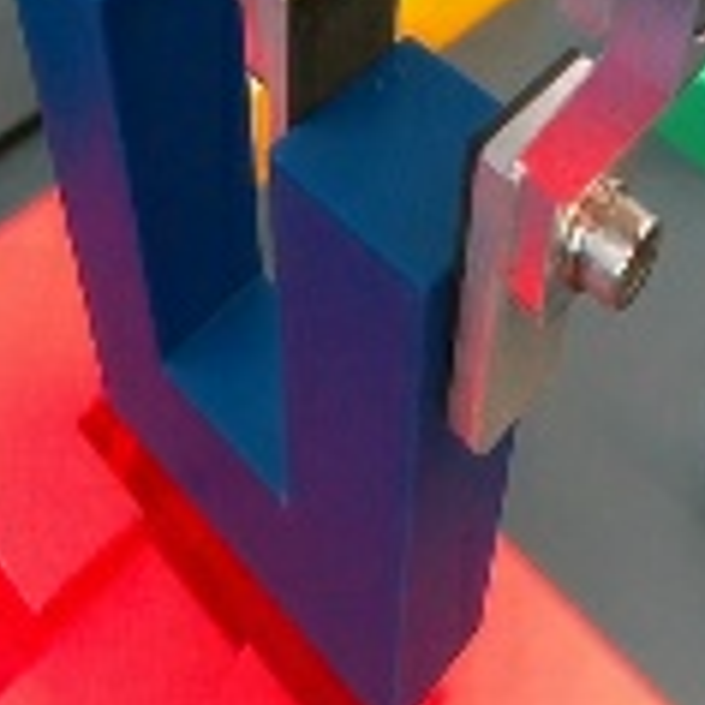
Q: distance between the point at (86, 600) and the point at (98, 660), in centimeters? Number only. 1.4
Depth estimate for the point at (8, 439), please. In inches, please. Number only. 9.9
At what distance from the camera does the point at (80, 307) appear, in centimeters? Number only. 27.9
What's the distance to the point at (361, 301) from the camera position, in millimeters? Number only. 136
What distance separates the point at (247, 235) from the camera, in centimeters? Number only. 21.1
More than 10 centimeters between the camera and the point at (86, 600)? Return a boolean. true
